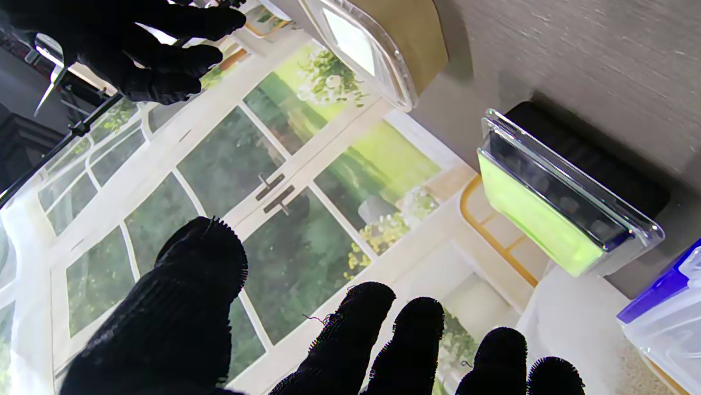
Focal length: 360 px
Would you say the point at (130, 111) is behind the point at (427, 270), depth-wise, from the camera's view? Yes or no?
Yes

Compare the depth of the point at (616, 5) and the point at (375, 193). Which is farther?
The point at (375, 193)

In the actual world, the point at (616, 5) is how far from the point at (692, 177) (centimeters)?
11cm

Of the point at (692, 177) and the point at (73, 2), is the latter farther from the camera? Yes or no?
Yes

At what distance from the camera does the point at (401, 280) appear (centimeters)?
52cm

